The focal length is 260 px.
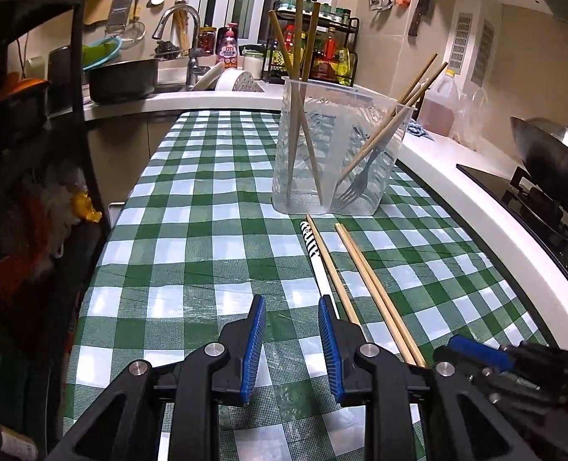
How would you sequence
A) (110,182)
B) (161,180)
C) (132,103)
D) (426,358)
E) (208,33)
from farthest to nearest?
(208,33)
(110,182)
(132,103)
(161,180)
(426,358)

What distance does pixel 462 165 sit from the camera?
0.426 m

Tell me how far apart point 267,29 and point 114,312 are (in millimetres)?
1354

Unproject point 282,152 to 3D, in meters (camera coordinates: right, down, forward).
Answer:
(-0.001, -0.083, 0.260)

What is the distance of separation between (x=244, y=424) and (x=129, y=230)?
8.69 inches

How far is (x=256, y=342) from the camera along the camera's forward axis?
0.291ft

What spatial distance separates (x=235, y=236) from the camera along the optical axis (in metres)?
0.256

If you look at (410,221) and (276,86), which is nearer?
(410,221)

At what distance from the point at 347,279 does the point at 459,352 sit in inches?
4.82

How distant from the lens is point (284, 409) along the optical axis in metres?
0.133

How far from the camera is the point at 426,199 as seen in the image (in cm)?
39.4

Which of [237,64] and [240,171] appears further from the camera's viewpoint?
[237,64]

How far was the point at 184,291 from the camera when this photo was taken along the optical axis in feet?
0.638

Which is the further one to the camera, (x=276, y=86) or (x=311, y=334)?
(x=276, y=86)

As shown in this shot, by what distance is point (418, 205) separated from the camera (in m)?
0.371

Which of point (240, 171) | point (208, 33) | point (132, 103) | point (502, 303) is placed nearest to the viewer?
point (502, 303)

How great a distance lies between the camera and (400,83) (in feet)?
2.506

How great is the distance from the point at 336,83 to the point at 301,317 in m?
1.150

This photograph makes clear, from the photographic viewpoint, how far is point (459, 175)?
38.9 centimetres

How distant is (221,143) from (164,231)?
0.269m

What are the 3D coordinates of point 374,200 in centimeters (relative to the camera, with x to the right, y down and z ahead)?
(11.7, -3.9, 31.4)

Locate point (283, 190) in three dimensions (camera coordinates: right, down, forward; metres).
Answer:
(-0.001, -0.045, 0.285)

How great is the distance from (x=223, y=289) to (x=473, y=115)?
0.927 metres
